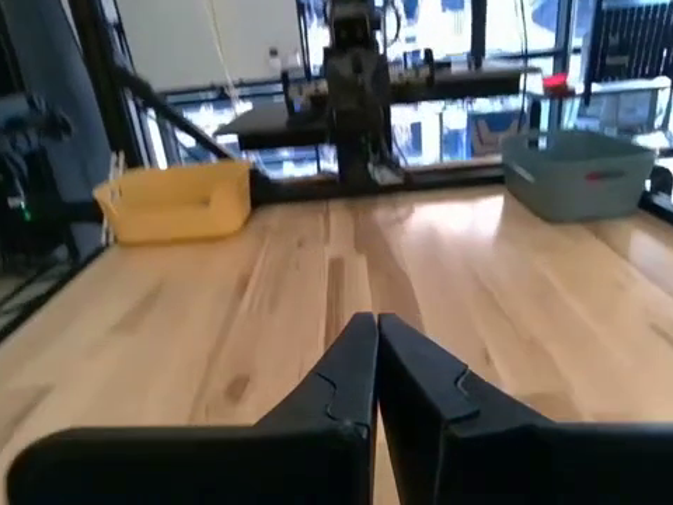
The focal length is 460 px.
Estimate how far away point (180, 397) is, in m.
0.34
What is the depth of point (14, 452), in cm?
30.8
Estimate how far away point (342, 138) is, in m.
0.71
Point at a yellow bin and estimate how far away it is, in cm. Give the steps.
Location: (152, 219)
Endpoints: (103, 211), (248, 197)
Size in pixels = √((248 - 103)² + (211 - 197)²) = 146 px
True size ≈ 19.4 cm
Distance from the camera = focal length × true size / size in pixels = 460 × 19.4 / 146 = 61.1 cm
